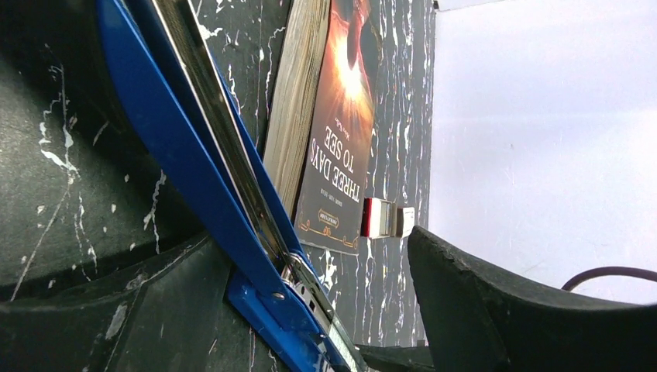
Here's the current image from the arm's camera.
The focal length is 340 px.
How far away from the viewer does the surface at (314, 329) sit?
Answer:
17.0 centimetres
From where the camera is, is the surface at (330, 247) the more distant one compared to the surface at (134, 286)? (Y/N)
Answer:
Y
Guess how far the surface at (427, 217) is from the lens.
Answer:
68.5 centimetres
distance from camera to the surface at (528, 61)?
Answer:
66.5 centimetres
